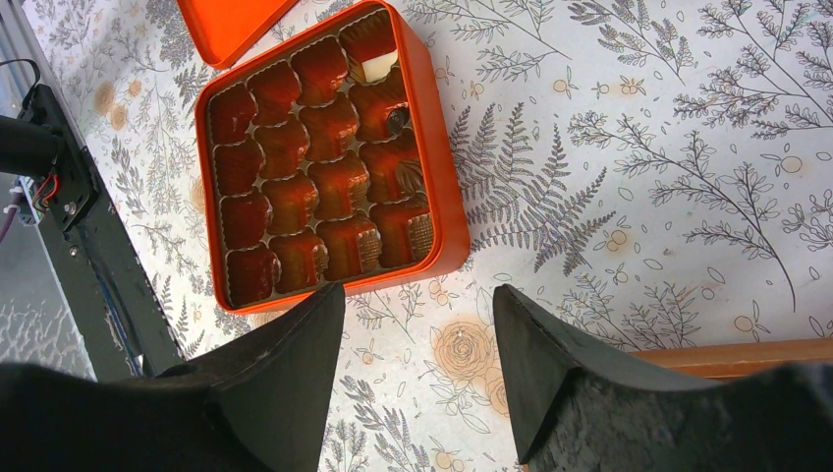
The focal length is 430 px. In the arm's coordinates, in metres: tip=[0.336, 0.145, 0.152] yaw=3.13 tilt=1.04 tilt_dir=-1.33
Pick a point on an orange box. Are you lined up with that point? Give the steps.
Orange box: pixel (420, 112)
Spot straight below the gripper: (509, 290)
Gap right in the image ≈ -0.040 m
Gap up in the image ≈ 0.111 m
Image right, in the arm's axes = (cos(yaw), sin(yaw)) = (cos(3.13), sin(3.13)) = (-1.000, 0.012)
Image up, in the arm's axes = (-sin(yaw), cos(yaw)) = (-0.012, -1.000)
Move = gap right · image right + gap up · image up = -0.040 · (-1.000, 0.012) + 0.111 · (-0.012, -1.000) = (0.039, -0.111) m
Goal = tip + move = (0.336, 0.145) + (0.039, -0.111) = (0.375, 0.034) m
Distance to move = √(0.039² + (-0.111)²) = 0.118 m
Lined up (within 0.02 m)? 0.118 ≥ 0.02, so no
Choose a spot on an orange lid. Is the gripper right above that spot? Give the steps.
Orange lid: pixel (227, 24)
Spot straight below the gripper: (509, 290)
Gap right in the image ≈ -0.265 m
Gap up in the image ≈ 0.259 m
Image right, in the arm's axes = (cos(yaw), sin(yaw)) = (cos(3.13), sin(3.13)) = (-1.000, 0.012)
Image up, in the arm's axes = (-sin(yaw), cos(yaw)) = (-0.012, -1.000)
Move = gap right · image right + gap up · image up = -0.265 · (-1.000, 0.012) + 0.259 · (-0.012, -1.000) = (0.262, -0.262) m
Goal = tip + move = (0.336, 0.145) + (0.262, -0.262) = (0.598, -0.117) m
Distance to move = √(0.262² + (-0.262)²) = 0.371 m
Lined up (within 0.02 m)? 0.371 ≥ 0.02, so no
